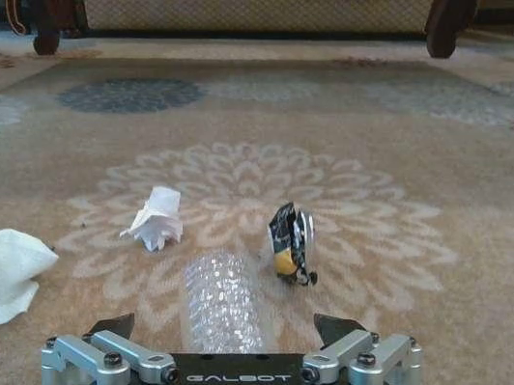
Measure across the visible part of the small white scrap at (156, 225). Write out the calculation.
Real size ≈ 6.9 cm
Edges: (144, 244), (180, 194)
Size in the image = √((180 − 144)² + (244 − 194)²) = 62 px
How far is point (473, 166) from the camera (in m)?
0.58
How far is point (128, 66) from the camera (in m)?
1.27
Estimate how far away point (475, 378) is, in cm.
27.0
